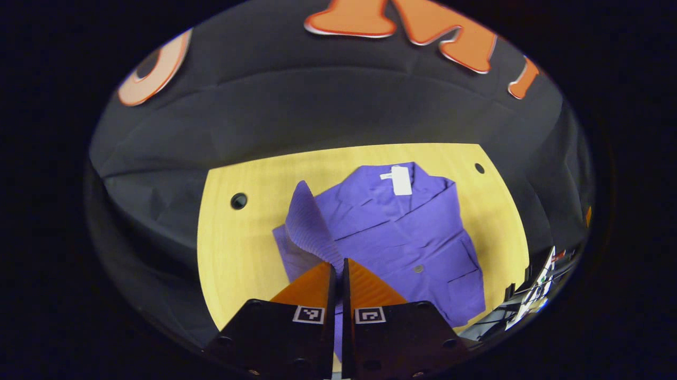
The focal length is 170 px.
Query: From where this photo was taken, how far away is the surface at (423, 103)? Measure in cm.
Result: Close to 35.0 centimetres.
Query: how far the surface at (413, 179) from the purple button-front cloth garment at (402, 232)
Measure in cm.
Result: 18.9 centimetres or so.
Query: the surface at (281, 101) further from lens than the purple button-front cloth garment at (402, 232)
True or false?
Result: false
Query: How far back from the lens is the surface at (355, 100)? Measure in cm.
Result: That's 33.4 centimetres.
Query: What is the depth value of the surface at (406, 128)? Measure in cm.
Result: I'd say 46.9 centimetres.
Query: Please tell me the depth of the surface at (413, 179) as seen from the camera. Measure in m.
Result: 0.469 metres.
